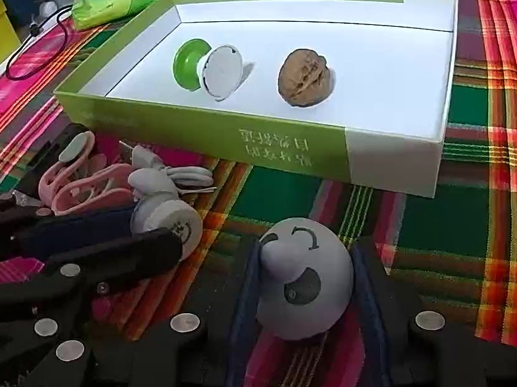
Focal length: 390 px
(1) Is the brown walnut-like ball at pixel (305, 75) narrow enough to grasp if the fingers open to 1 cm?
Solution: no
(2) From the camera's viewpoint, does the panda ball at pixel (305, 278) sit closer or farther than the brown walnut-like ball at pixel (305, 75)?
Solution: closer
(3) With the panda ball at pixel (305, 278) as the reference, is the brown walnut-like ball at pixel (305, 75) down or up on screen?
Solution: up
